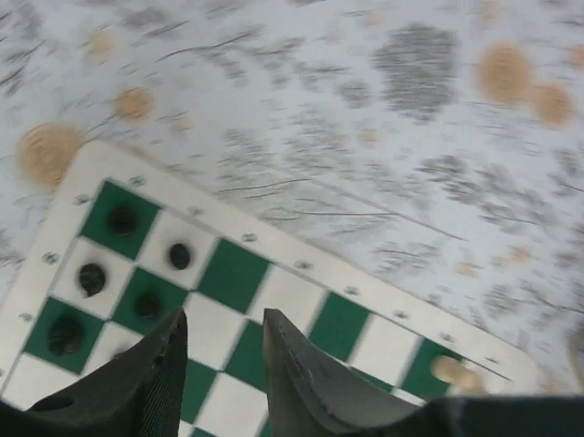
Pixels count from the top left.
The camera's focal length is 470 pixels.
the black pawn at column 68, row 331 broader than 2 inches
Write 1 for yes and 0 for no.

0

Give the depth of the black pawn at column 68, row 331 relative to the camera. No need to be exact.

27 centimeters, roughly.

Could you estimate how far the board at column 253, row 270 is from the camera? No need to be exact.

28 centimeters.

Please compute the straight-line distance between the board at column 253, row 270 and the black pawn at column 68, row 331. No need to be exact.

Best guess: 11 centimeters.

